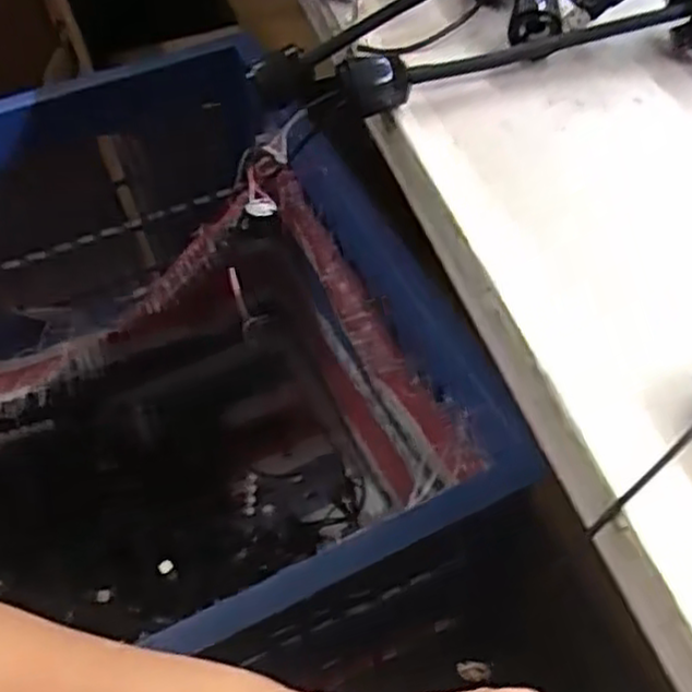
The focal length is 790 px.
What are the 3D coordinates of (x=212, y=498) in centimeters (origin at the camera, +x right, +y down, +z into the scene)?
(-18.1, 20.8, 108.8)

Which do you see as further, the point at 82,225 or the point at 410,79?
the point at 82,225

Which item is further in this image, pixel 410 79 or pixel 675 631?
pixel 410 79

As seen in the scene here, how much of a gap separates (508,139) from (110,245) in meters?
0.731

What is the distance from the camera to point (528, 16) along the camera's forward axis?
41.0 centimetres

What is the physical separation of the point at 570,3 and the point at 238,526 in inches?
32.40

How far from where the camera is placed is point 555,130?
0.383 m

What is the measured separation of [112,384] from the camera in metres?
1.179

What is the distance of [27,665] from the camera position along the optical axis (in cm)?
26.0

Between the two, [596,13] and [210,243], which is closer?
[596,13]

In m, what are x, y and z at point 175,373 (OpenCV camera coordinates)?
(-0.254, 0.042, 1.196)

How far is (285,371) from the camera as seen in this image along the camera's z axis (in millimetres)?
1172

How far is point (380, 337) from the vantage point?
2.375 ft

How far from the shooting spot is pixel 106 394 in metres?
1.180

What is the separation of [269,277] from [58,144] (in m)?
0.326

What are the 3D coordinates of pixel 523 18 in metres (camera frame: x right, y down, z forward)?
(0.093, -0.171, 0.410)

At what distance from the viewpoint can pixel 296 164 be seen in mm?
759

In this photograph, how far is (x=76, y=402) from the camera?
3.827 feet

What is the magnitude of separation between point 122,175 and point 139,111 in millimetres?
85

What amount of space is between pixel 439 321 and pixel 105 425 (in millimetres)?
671

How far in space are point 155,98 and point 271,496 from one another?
0.526 m

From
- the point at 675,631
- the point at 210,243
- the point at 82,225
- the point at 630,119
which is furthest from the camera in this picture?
the point at 82,225

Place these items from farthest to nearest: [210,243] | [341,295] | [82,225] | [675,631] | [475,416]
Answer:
[82,225]
[210,243]
[341,295]
[475,416]
[675,631]
